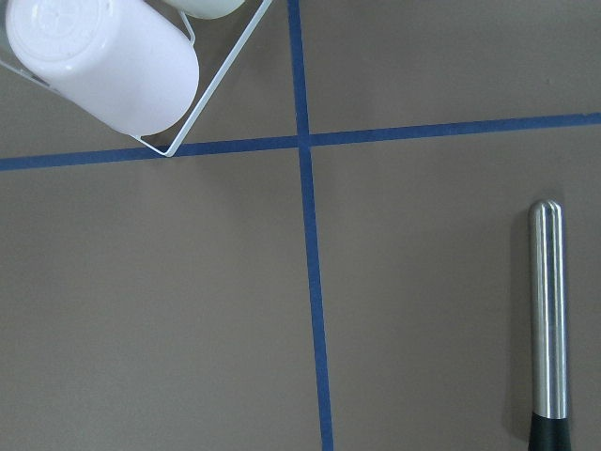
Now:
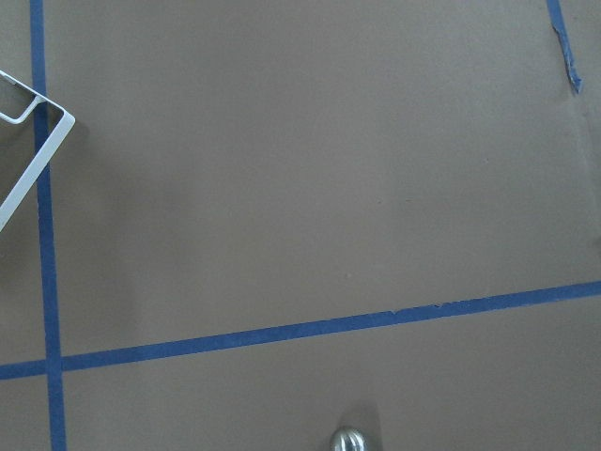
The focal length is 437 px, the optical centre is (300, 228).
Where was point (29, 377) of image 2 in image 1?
[284, 148]
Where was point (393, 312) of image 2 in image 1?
[584, 115]
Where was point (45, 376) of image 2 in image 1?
[297, 148]
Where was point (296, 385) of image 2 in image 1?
[499, 168]
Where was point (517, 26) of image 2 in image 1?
out of view
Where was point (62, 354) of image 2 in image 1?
[310, 132]
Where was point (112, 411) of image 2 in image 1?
[350, 179]
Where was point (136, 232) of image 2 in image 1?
[372, 33]
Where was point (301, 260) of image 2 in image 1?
[511, 66]
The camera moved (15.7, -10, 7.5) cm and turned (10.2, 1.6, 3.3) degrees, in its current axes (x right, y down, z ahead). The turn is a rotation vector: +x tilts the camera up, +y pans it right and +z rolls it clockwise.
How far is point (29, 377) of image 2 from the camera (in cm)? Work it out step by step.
In image 1: (284, 148)
Lens distortion: small
Without the rotation = (284, 148) rotated by (-10.2, -1.6, -3.3) degrees = (270, 228)
Parallax in x = 270 − 29 = 241 px
Pixels from centre = 270 − 300 = -30 px
Depth = (focal length × move right − pixels from centre × move ahead) / parallax = (437 × 15.7 − (-30) × 7.5) / 241 = (6860.9 − (-225)) / 241 = 7085.9 / 241 = 29.4 cm
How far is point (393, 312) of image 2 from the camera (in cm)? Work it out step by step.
In image 1: (584, 115)
Lens distortion: small
Without the rotation = (584, 115) rotated by (-10.2, -1.6, -3.3) degrees = (554, 181)
Parallax in x = 554 − 393 = 161 px
Pixels from centre = 554 − 300 = 254 px
Depth = (focal length × move right − pixels from centre × move ahead) / parallax = (437 × 15.7 − 254 × 7.5) / 161 = (6860.9 − 1905) / 161 = 4955.9 / 161 = 30.8 cm
